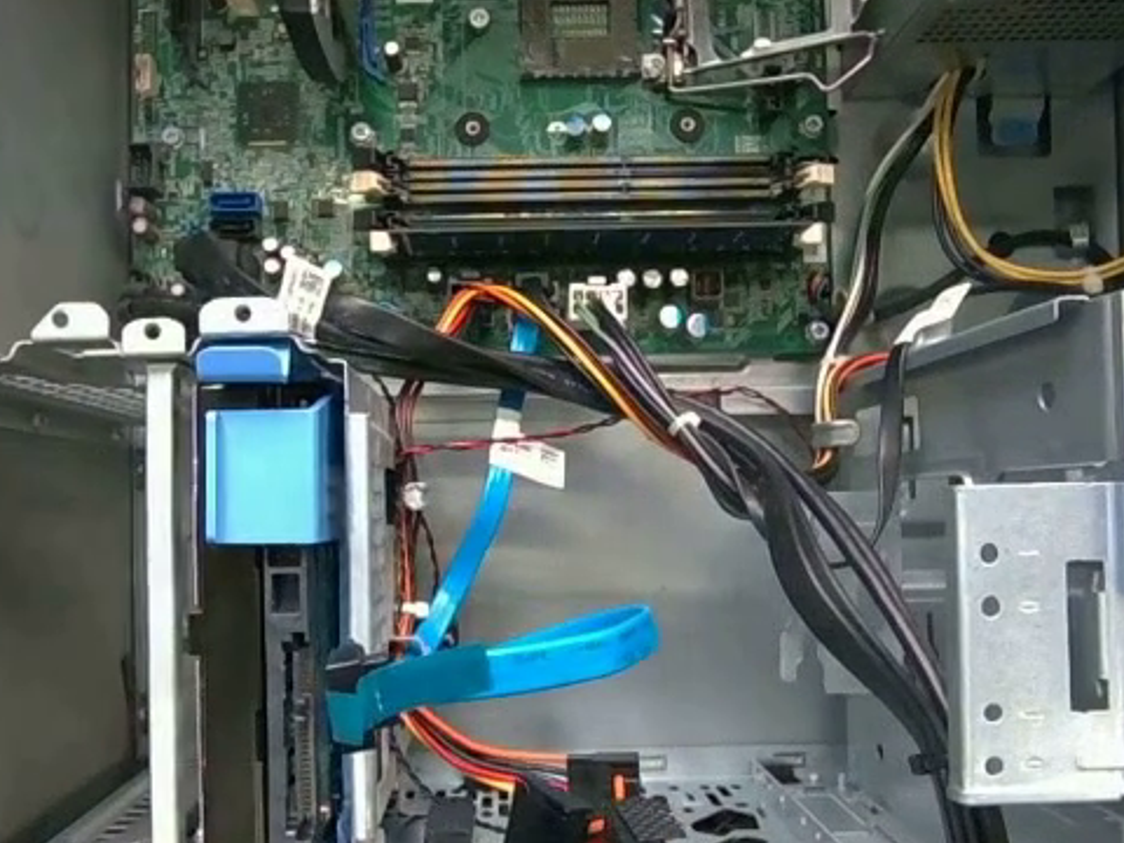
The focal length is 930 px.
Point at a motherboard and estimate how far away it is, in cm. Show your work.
Position in the image: (420, 99)
Edges: (134, 135), (830, 135)
Size in pixels = 830 − 134 = 696 px
Real size ≈ 24.3 cm
Depth = focal length × real size ÷ size in pixels = 930 × 24.3 ÷ 696 = 32.5 cm
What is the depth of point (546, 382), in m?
0.267
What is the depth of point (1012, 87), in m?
0.323
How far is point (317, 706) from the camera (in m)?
0.187
